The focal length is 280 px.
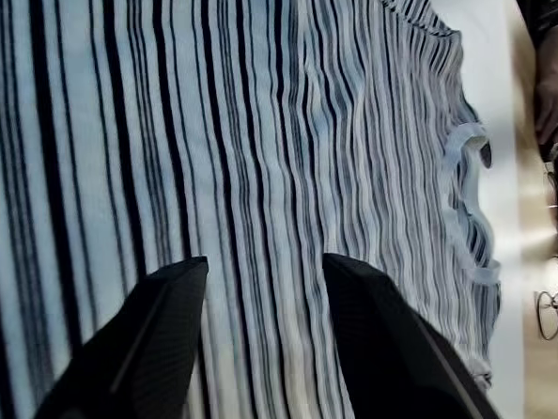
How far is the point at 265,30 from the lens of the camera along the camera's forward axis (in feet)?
0.579

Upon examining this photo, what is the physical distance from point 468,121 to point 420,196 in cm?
15.4

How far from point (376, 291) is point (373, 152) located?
0.180 m

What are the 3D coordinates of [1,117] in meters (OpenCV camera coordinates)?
(-0.095, -0.031, 0.098)

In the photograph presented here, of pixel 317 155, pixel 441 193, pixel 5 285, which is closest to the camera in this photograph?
pixel 5 285

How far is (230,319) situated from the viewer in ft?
0.455

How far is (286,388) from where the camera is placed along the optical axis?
5.97 inches

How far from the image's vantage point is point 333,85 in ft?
0.678

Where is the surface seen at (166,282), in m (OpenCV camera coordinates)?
(-0.028, 0.018, 0.070)

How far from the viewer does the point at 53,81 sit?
10.9 cm

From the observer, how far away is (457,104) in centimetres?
33.5

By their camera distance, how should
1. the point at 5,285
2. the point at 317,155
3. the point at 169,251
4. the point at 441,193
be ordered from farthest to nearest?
1. the point at 441,193
2. the point at 317,155
3. the point at 169,251
4. the point at 5,285

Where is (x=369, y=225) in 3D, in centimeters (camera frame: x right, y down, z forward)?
(6.8, 1.3, 21.5)

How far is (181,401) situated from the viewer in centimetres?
7.3

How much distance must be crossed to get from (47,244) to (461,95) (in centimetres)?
41.2

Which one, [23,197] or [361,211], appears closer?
[23,197]

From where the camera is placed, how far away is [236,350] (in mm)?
138

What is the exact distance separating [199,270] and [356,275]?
4.9 centimetres

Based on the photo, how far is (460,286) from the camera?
0.285 meters

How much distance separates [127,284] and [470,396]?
11.5 centimetres

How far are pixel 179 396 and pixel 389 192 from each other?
21.0 centimetres

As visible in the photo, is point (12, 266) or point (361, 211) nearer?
point (12, 266)
